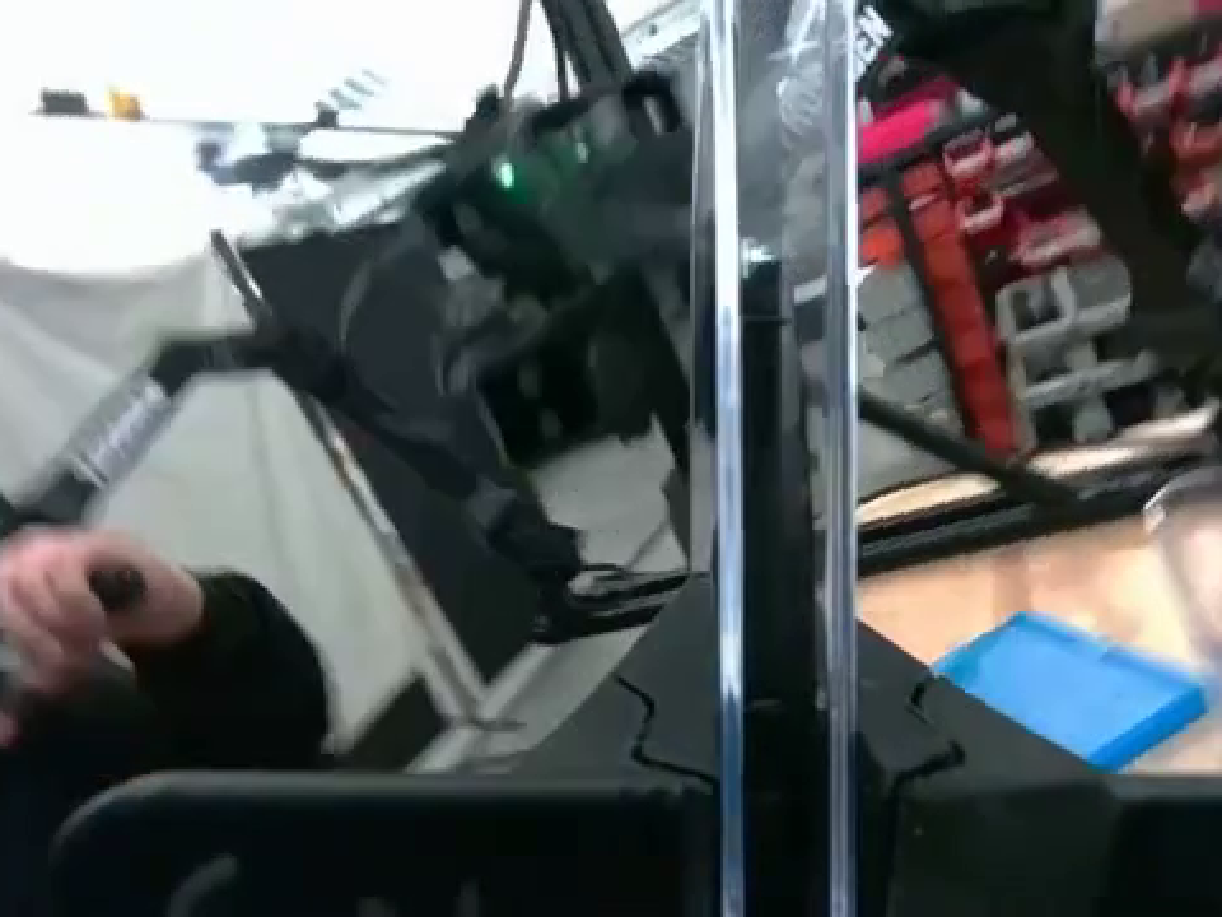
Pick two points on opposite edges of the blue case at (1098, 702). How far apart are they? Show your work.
Actual size ≈ 12.9 cm
Edge pixels: (960, 647), (1175, 733)
Size in the image = √((1175 - 960)² + (733 - 647)²) = 232 px
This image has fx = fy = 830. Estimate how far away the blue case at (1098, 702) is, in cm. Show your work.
Distance = focal length × actual size / size in the image = 830 × 12.9 / 232 = 46.2 cm
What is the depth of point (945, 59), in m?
0.479
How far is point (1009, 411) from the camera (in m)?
2.374
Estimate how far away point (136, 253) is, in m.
2.297
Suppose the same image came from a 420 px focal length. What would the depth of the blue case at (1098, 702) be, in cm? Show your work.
Distance = focal length × actual size / size in the image = 420 × 12.9 / 232 = 23.4 cm
